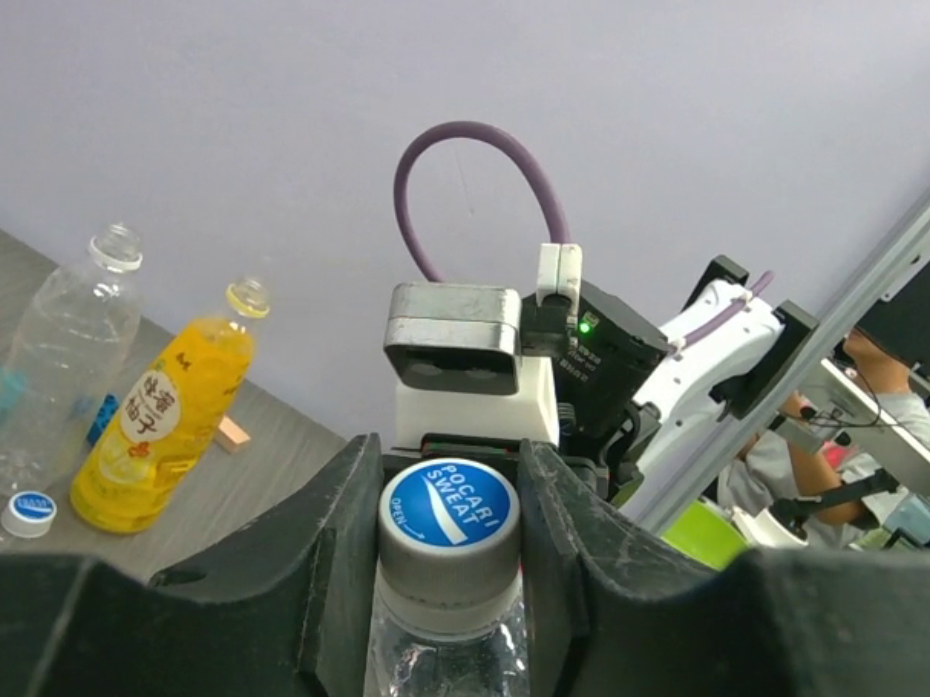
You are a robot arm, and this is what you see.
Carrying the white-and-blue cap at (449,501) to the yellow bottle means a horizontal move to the left in the frame.
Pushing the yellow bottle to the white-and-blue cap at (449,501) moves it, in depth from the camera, closer
